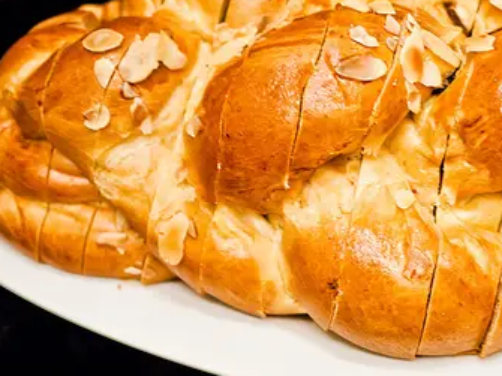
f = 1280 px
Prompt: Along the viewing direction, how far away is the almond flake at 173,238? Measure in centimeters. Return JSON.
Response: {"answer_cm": 47.3}

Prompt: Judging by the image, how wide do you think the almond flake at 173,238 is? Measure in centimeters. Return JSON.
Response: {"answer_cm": 1.0}

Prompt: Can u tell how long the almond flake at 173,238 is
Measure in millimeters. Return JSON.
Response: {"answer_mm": 19}

